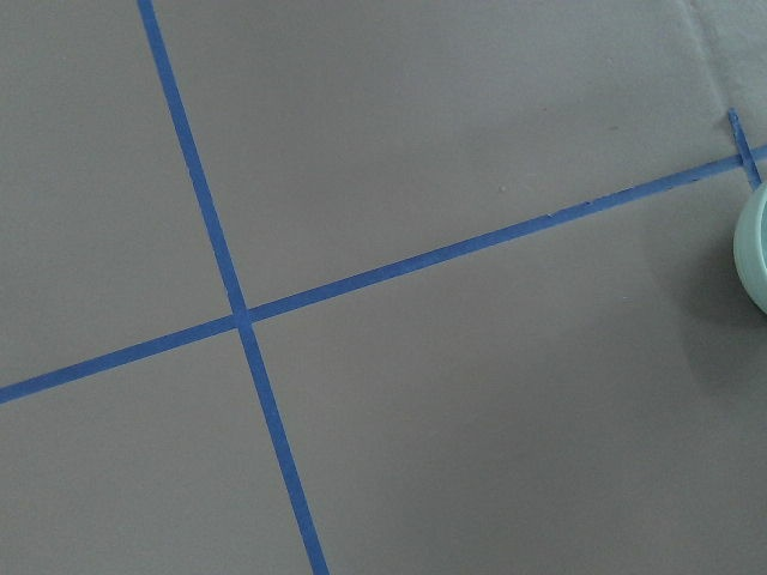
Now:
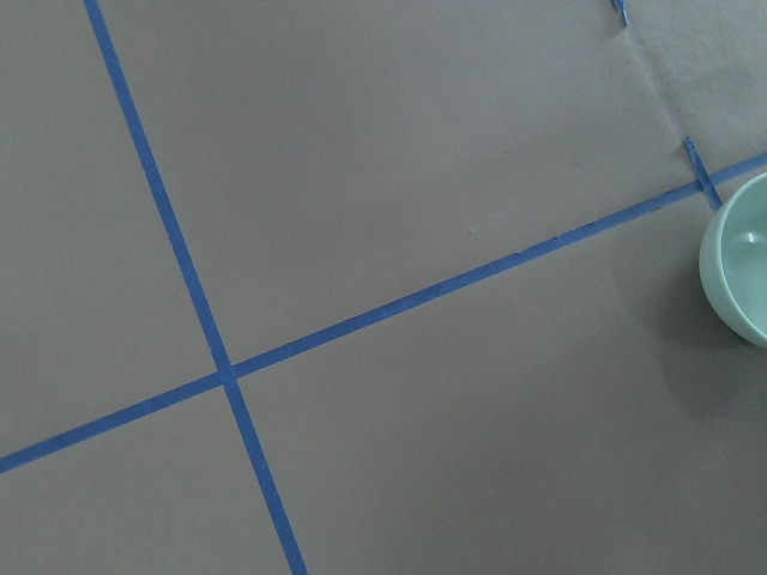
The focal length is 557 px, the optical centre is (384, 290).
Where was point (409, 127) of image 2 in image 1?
[445, 75]
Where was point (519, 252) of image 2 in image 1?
[550, 214]
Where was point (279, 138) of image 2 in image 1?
[310, 77]
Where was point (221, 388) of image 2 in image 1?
[235, 331]
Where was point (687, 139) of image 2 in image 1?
[731, 110]
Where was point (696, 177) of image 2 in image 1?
[738, 151]
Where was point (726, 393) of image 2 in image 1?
[748, 374]
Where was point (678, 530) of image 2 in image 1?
[687, 506]
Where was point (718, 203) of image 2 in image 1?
[757, 180]
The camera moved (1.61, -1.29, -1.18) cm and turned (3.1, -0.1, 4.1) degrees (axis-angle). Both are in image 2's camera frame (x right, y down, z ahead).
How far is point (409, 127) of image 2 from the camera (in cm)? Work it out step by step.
Same point in image 1: (445, 75)
Lens distortion: small
With the camera's turn undone = (445, 75) rotated by (-3.1, 0.1, -4.1) degrees = (431, 105)
Disparity in x = 431 - 409 = 22 px
Pixels from centre = 431 - 384 = 47 px
Depth = (focal length * move right - pixels from centre * move ahead) / disparity = (557 * 1.61 - 47 * (-1.18)) / 22 = (896.77 - (-55.46)) / 22 = 952.23 / 22 = 43.3 cm
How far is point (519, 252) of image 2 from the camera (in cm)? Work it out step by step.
Same point in image 1: (550, 214)
Lens distortion: small
With the camera's turn undone = (550, 214) rotated by (-3.1, 0.1, -4.1) degrees = (545, 233)
Disparity in x = 545 - 519 = 26 px
Pixels from centre = 545 - 384 = 161 px
Depth = (focal length * move right - pixels from centre * move ahead) / disparity = (557 * 1.61 - 161 * (-1.18)) / 26 = (896.77 - (-189.98)) / 26 = 1086.75 / 26 = 41.8 cm
